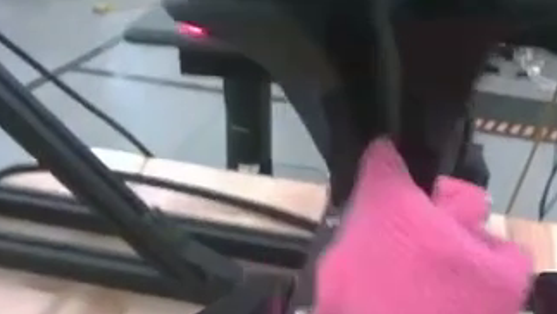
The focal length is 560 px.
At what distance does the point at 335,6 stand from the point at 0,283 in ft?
1.274

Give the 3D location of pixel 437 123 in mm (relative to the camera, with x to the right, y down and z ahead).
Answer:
(33, -7, 115)

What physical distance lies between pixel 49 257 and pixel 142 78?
8.643 feet

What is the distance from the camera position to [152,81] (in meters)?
2.921

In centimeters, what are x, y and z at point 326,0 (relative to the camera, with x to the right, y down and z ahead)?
(0.9, -2.9, 10.5)

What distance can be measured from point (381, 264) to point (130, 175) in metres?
0.443

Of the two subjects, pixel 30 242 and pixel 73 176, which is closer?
pixel 73 176

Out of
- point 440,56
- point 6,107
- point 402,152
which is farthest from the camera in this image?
point 6,107

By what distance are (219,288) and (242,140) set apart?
4.120 feet

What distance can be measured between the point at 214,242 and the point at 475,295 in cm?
34.5

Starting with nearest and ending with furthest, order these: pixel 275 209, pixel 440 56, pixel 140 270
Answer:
pixel 440 56, pixel 140 270, pixel 275 209

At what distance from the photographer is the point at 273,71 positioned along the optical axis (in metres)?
0.121

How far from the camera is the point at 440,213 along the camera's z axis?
0.107 m

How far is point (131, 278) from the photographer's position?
0.402 metres

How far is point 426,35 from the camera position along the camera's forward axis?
3.88 inches

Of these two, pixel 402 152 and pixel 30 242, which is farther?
pixel 30 242

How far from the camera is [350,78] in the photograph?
0.117 m

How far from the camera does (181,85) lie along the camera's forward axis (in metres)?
2.915

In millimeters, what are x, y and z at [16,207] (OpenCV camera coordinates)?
(-203, 41, 468)

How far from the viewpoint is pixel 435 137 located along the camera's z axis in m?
0.117

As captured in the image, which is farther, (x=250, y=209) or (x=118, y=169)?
(x=118, y=169)

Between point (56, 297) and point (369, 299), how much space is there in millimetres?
349

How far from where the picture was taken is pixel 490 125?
8.107 feet
